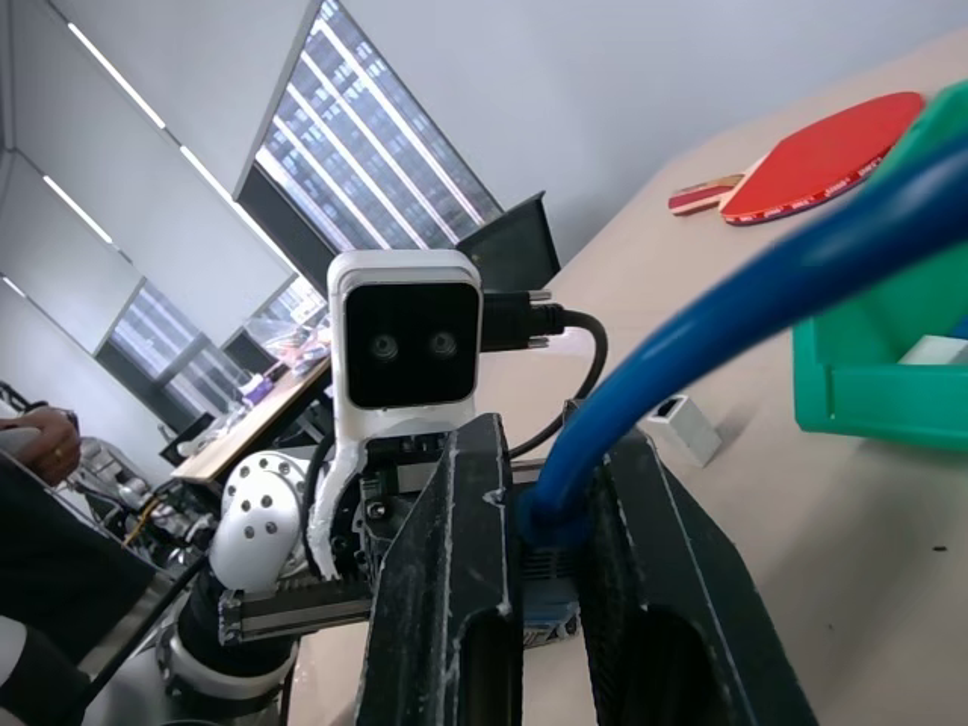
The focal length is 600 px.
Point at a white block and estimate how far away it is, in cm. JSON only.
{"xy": [676, 419], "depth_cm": 29.3}
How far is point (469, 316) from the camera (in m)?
0.184
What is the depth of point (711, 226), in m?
0.571
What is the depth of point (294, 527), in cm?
27.5
